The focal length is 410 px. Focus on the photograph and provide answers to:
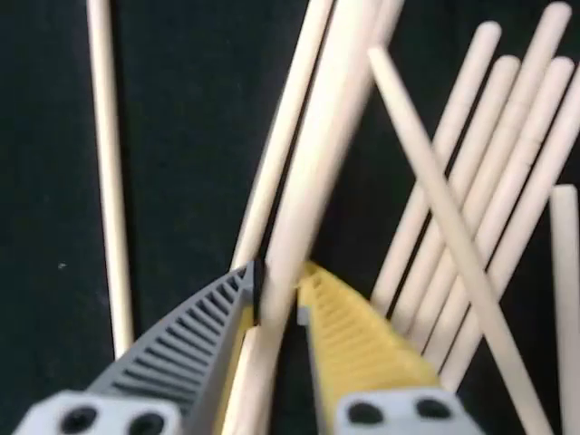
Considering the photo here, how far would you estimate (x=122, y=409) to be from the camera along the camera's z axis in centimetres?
7.1

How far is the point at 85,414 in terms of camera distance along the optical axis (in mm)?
72

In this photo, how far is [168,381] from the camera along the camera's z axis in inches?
3.28

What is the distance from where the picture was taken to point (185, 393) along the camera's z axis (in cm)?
8.1

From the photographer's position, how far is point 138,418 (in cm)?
7.1

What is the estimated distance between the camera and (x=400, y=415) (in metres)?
0.073
